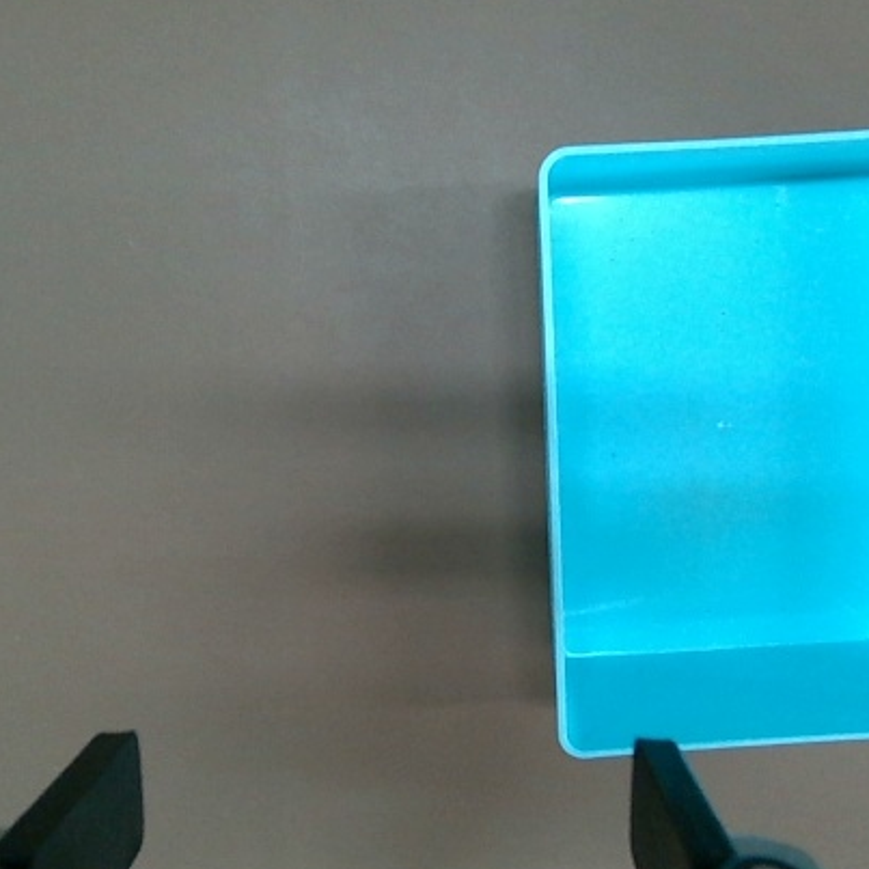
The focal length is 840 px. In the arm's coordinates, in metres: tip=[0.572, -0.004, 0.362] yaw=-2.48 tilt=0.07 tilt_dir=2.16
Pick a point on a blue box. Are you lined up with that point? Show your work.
Blue box: at (792, 318)
Spot straight below the gripper: (429, 441)
Gap right in the picture ~ 0.221 m
Gap up in the picture ~ 0.075 m
Picture right, in the arm's axes = (cos(yaw), sin(yaw)) = (cos(-2.48), sin(-2.48)) = (-0.789, -0.614)
Picture up, in the arm's axes = (-sin(yaw), cos(yaw)) = (0.614, -0.789)
Move = gap right * picture right + gap up * picture up = 0.221 * (-0.789, -0.614) + 0.075 * (0.614, -0.789) = (-0.128, -0.195) m
Target = tip + move = (0.572, -0.004) + (-0.128, -0.195) = (0.444, -0.199) m
Distance to move = sqrt((-0.128)**2 + (-0.195)**2) = 0.233 m
Lined up (within 0.02 m)? 0.233 >= 0.02, so no
